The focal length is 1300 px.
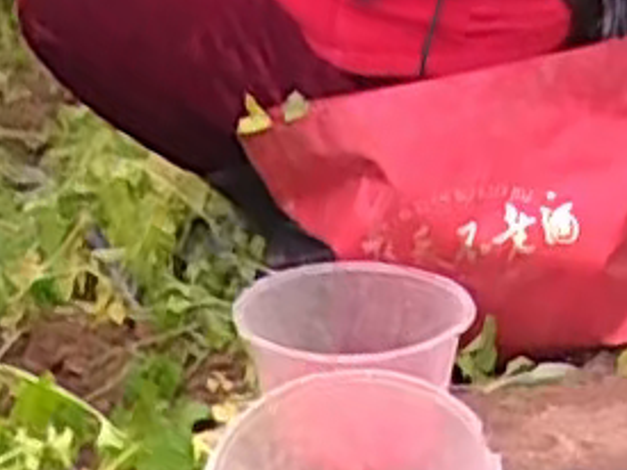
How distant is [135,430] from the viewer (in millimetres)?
902

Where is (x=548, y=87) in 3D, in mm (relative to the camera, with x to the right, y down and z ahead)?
(194, -121, 1092)

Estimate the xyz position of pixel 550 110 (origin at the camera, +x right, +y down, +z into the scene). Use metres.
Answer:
(0.195, -0.102, 1.085)

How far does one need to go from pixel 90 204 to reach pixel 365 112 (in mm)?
446

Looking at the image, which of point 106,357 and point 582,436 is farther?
point 106,357

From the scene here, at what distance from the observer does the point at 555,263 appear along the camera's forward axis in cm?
105.9

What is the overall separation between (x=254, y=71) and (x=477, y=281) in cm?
28.8

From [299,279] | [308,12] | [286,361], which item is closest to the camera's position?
[286,361]

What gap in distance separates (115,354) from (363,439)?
0.470 m

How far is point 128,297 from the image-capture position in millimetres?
1299

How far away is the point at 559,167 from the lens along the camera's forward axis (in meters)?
1.111

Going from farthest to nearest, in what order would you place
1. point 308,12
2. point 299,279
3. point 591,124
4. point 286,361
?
1. point 308,12
2. point 591,124
3. point 299,279
4. point 286,361

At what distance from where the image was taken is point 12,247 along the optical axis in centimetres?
139.5

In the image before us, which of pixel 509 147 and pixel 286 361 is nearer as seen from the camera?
pixel 286 361

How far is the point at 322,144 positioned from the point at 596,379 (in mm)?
291

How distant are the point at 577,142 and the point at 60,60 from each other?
0.487 meters

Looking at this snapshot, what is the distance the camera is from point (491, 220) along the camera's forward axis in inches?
40.86

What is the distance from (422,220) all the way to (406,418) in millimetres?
260

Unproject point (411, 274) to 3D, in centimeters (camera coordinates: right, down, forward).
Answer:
(7.2, 2.9, 95.4)

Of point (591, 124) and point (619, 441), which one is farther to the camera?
point (591, 124)

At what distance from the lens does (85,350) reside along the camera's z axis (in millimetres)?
1232

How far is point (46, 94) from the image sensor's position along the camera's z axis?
1.781m

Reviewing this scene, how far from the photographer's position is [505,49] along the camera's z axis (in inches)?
49.30
